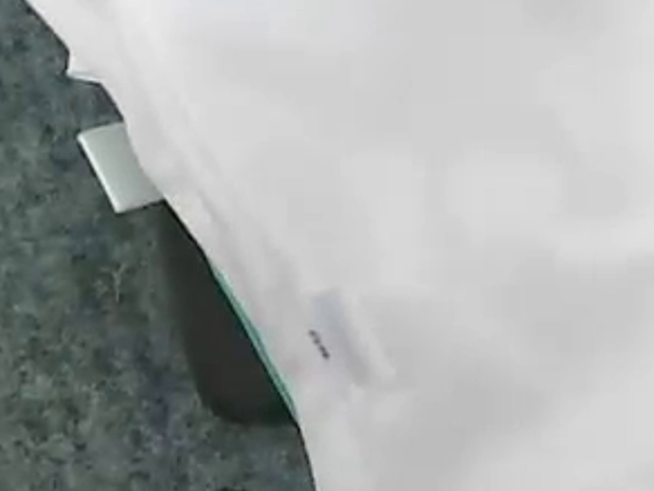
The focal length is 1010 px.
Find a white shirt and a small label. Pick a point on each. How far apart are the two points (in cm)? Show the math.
White shirt: pixel (529, 200), depth ≈ 14.4 cm
Small label: pixel (117, 167), depth ≈ 15.2 cm
Gap across the image ≈ 6.1 cm
Depth gap = 15.2 − 14.4 = 0.8 cm
Straight-line distance = √(gap across the image² + depth gap²) = √(6.1² + 0.8²) = 6.2 cm
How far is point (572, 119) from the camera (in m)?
0.142
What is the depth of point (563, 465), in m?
0.153
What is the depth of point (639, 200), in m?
0.146
